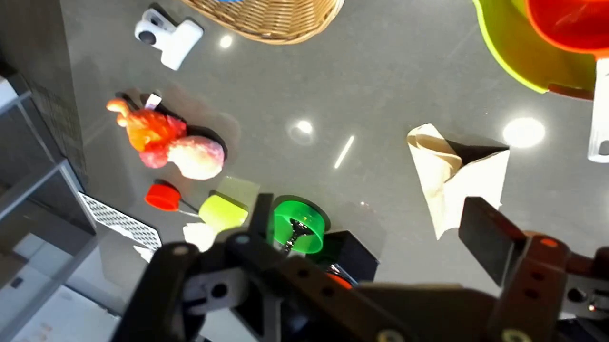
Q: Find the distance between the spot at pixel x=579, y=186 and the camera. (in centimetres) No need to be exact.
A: Somewhere near 40 cm.
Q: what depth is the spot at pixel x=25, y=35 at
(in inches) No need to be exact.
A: Close to 88 in.
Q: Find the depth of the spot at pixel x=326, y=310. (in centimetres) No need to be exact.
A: Approximately 8 cm.
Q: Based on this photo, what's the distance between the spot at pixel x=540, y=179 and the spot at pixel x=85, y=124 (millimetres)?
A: About 841 mm apart.
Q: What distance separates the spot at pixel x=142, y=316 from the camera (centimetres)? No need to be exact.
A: Its depth is about 8 cm.
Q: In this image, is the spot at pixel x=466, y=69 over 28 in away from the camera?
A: no
